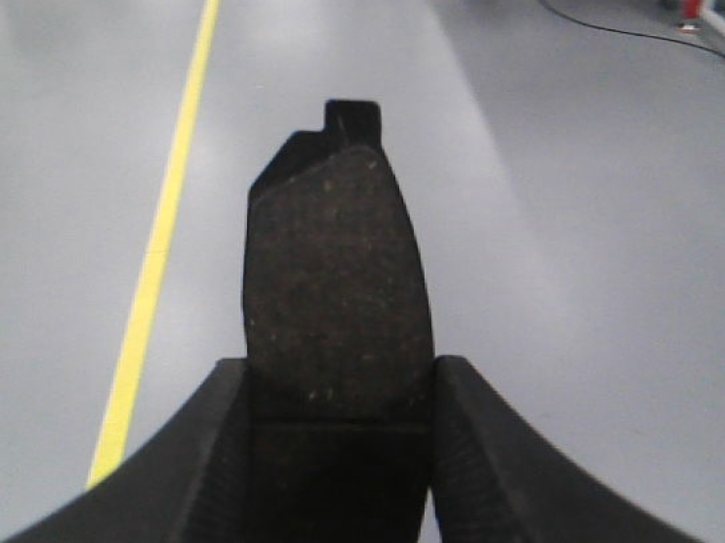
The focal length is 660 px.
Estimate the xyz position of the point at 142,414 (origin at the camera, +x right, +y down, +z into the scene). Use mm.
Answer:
(-450, 292, 1353)

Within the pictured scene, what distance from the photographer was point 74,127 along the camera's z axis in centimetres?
228.9

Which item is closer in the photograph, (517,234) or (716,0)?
(517,234)

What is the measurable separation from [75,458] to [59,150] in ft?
4.150

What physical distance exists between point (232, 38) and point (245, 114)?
69.8cm

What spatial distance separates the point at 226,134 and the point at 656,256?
1365 millimetres

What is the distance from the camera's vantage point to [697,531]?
3.660ft

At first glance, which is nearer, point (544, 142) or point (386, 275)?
point (386, 275)

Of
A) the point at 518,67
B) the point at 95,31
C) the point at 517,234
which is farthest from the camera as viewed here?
the point at 95,31

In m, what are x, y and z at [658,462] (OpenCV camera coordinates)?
(0.528, 0.340, 1.222)

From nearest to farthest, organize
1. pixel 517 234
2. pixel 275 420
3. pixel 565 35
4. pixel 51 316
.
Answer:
1. pixel 275 420
2. pixel 51 316
3. pixel 517 234
4. pixel 565 35

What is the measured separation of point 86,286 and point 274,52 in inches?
55.69

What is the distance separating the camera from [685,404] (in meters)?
1.310

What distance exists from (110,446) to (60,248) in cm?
70.8

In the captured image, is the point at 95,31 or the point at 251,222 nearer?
the point at 251,222

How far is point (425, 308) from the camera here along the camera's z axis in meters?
0.125

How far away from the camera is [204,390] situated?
4.47 inches

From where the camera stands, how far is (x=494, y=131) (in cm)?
211.2

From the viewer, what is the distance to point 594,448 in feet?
4.098

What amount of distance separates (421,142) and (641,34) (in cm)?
112.5

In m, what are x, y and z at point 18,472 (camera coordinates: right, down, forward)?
(-0.660, 0.386, 1.271)

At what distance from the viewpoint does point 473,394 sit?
0.364ft

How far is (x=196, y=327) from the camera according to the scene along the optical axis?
5.011 ft
